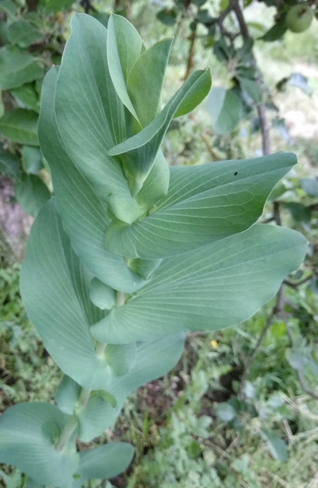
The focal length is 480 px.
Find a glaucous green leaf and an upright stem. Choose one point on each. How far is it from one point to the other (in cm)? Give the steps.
Glaucous green leaf: pixel (80, 202), depth ≈ 15.6 cm
Upright stem: pixel (73, 421), depth ≈ 20.0 cm
Difference across the image ≈ 8.8 cm
Depth difference = 20.0 - 15.6 = 4.4 cm
Distance = √(difference across the image² + depth difference²) = √(8.8² + 4.4²) = 9.8 cm
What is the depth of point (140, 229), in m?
0.145
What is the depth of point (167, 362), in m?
0.221
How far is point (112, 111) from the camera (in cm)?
13.8
